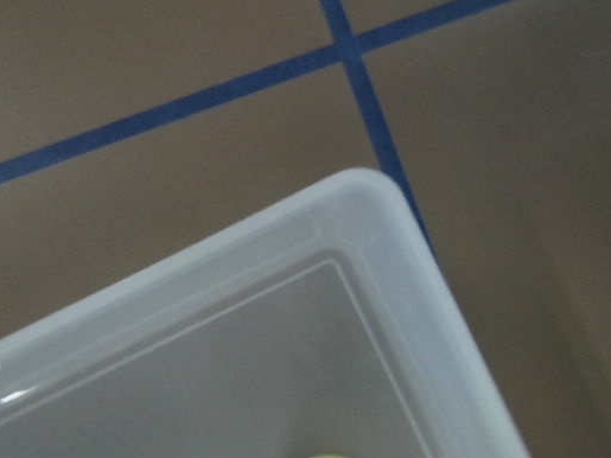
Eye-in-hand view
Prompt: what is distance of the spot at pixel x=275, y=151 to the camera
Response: 26.9 centimeters

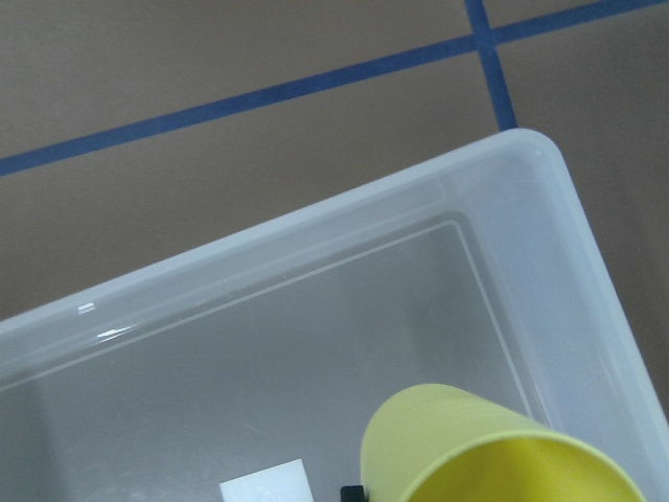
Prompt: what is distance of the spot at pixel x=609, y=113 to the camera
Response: 26.2 centimeters

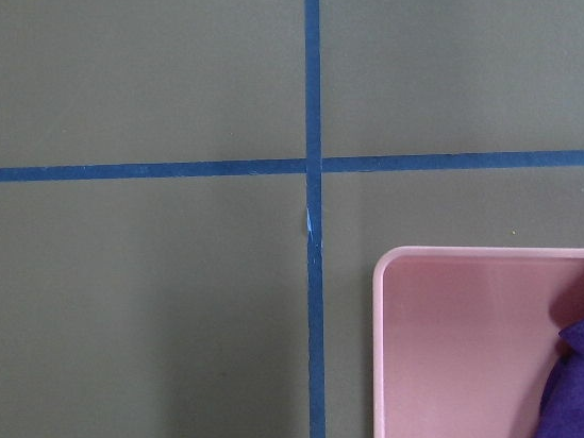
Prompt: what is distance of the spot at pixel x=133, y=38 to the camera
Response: 34.4 centimeters

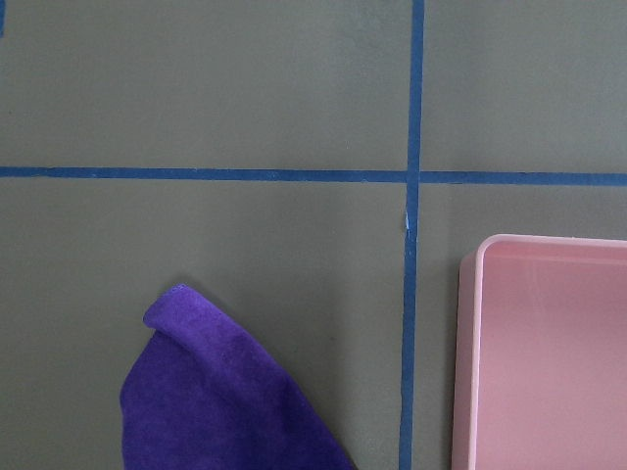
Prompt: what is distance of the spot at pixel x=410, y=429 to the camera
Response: 37.1 centimeters

